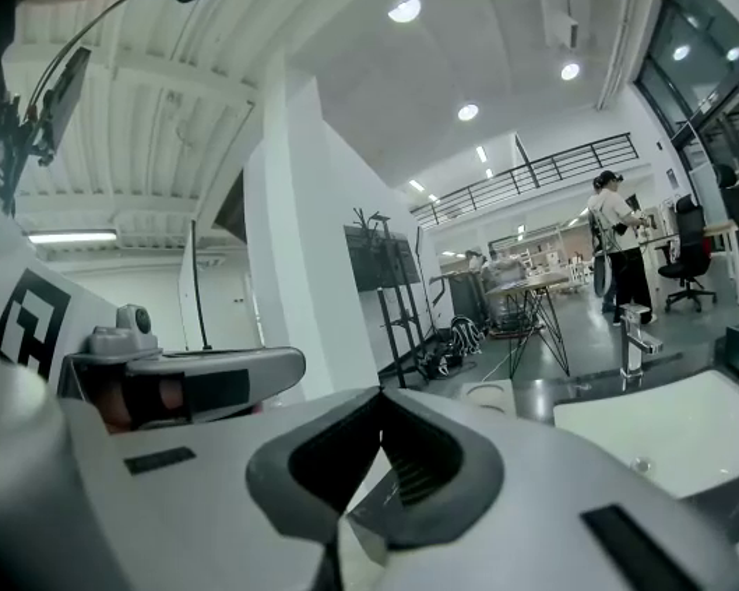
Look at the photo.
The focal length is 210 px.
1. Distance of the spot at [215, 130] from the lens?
Seen from the camera, the spot at [215, 130] lies at a depth of 1.26 m.
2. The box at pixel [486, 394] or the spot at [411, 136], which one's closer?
In this photo, of the spot at [411, 136] and the box at pixel [486, 394], the one closer to the camera is the box at pixel [486, 394].
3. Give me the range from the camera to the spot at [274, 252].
The camera is separated from the spot at [274, 252] by 0.82 m.
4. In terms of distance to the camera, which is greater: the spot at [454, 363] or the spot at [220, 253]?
Looking at the spot at [454, 363] and the spot at [220, 253], the one further back is the spot at [220, 253].
